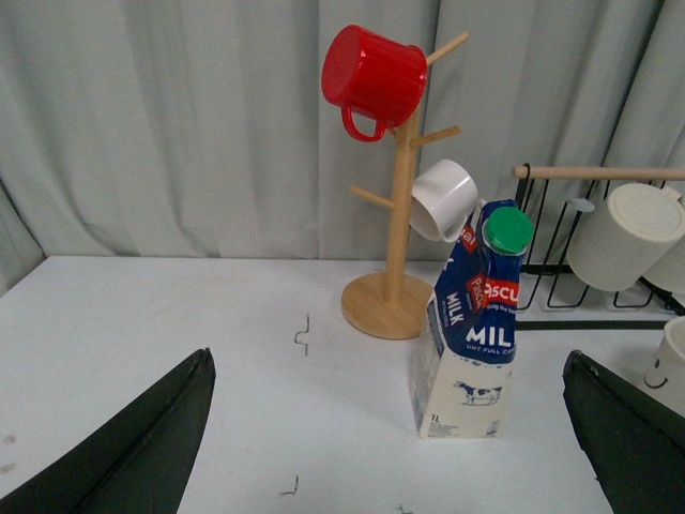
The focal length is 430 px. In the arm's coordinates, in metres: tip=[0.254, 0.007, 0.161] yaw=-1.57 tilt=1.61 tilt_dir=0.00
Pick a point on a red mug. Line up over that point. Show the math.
Red mug: pixel (375, 75)
Spot straight below the gripper: below the picture
Offset right in the picture: about 0.017 m
Offset up in the picture: about 0.289 m
Picture right, in the arm's axes = (cos(yaw), sin(yaw)) = (cos(-1.57), sin(-1.57)) = (0.001, -1.000)
Picture up, in the arm's axes = (-sin(yaw), cos(yaw)) = (1.000, 0.001)
Move = offset right * picture right + offset up * picture up = 0.017 * (0.001, -1.000) + 0.289 * (1.000, 0.001) = (0.289, -0.017) m
Goal = tip + move = (0.254, 0.007) + (0.289, -0.017) = (0.543, -0.010) m
Distance to move = sqrt(0.289^2 + (-0.017)^2) = 0.289 m
Lined up already (within 0.02 m)? 0.289 >= 0.02, so no
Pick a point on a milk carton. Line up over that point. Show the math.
Milk carton: pixel (462, 366)
Spot straight below the gripper: below the picture
Offset right in the picture: about 0.084 m
Offset up in the picture: about 0.158 m
Picture right, in the arm's axes = (cos(yaw), sin(yaw)) = (cos(-1.57), sin(-1.57)) = (0.001, -1.000)
Picture up, in the arm's axes = (-sin(yaw), cos(yaw)) = (1.000, 0.001)
Move = offset right * picture right + offset up * picture up = 0.084 * (0.001, -1.000) + 0.158 * (1.000, 0.001) = (0.158, -0.084) m
Goal = tip + move = (0.254, 0.007) + (0.158, -0.084) = (0.412, -0.077) m
Distance to move = sqrt(0.158^2 + (-0.084)^2) = 0.179 m
Lined up already (within 0.02 m)? 0.179 >= 0.02, so no
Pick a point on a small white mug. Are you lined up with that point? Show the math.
Small white mug: pixel (661, 382)
Spot straight below the gripper: below the picture
Offset right in the picture: about 0.279 m
Offset up in the picture: about 0.198 m
Picture right, in the arm's axes = (cos(yaw), sin(yaw)) = (cos(-1.57), sin(-1.57)) = (0.001, -1.000)
Picture up, in the arm's axes = (-sin(yaw), cos(yaw)) = (1.000, 0.001)
Move = offset right * picture right + offset up * picture up = 0.279 * (0.001, -1.000) + 0.198 * (1.000, 0.001) = (0.198, -0.279) m
Goal = tip + move = (0.254, 0.007) + (0.198, -0.279) = (0.452, -0.272) m
Distance to move = sqrt(0.198^2 + (-0.279)^2) = 0.342 m
Lined up (within 0.02 m)? 0.342 >= 0.02, so no
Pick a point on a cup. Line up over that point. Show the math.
Cup: pixel (445, 192)
Spot straight below the gripper: below the picture
Offset right in the picture: about 0.106 m
Offset up in the picture: about 0.358 m
Picture right, in the arm's axes = (cos(yaw), sin(yaw)) = (cos(-1.57), sin(-1.57)) = (0.001, -1.000)
Picture up, in the arm's axes = (-sin(yaw), cos(yaw)) = (1.000, 0.001)
Move = offset right * picture right + offset up * picture up = 0.106 * (0.001, -1.000) + 0.358 * (1.000, 0.001) = (0.358, -0.106) m
Goal = tip + move = (0.254, 0.007) + (0.358, -0.106) = (0.612, -0.099) m
Distance to move = sqrt(0.358^2 + (-0.106)^2) = 0.373 m
Lined up already (within 0.02 m)? 0.373 >= 0.02, so no
